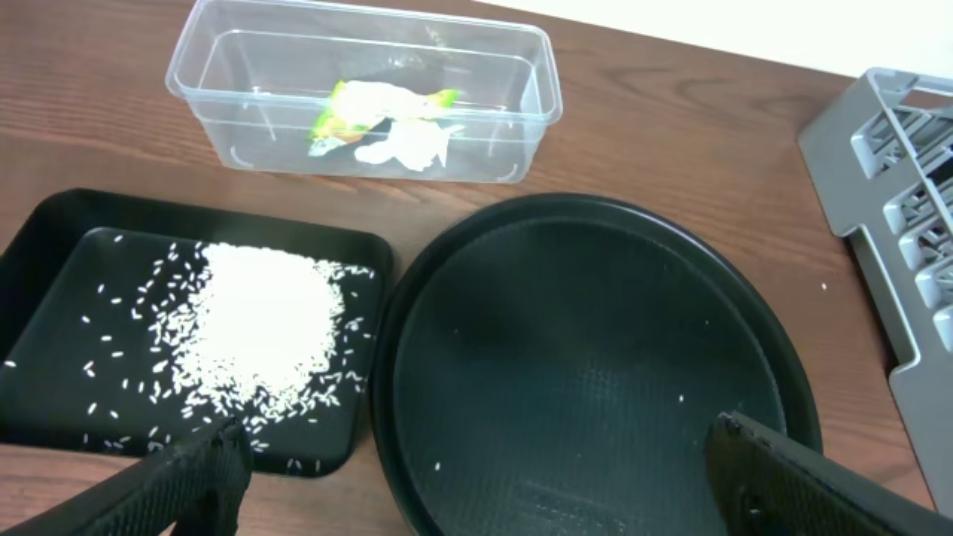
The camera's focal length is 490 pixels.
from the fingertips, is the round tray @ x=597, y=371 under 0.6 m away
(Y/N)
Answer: Y
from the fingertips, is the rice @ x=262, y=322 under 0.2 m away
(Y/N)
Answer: N
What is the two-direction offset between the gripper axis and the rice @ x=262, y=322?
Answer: left by 0.173 m, down by 0.134 m
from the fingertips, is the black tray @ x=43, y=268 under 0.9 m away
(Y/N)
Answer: Y
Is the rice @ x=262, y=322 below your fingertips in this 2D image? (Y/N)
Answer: N
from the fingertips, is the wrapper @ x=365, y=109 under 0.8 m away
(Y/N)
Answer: Y
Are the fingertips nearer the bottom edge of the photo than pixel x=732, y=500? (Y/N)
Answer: N
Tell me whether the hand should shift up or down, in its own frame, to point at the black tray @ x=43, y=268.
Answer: down
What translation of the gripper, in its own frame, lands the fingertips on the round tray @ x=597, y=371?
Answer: right by 0.098 m, down by 0.183 m, forward by 0.255 m
